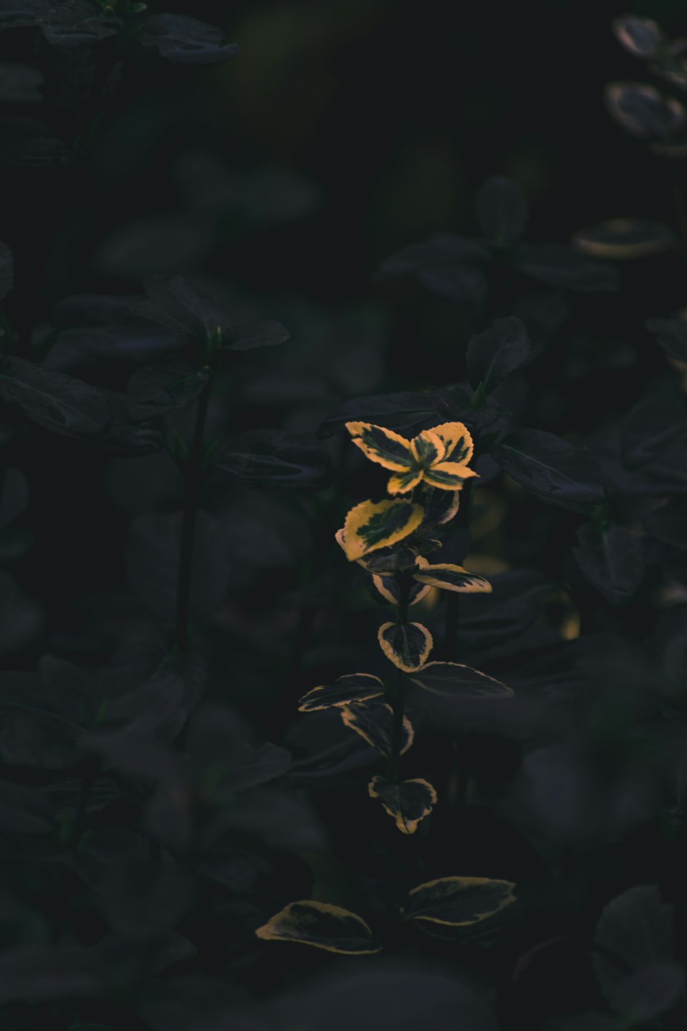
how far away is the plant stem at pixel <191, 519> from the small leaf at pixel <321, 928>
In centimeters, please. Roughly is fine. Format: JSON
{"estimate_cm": 11}

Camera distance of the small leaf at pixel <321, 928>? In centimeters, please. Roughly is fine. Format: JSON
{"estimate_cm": 37}

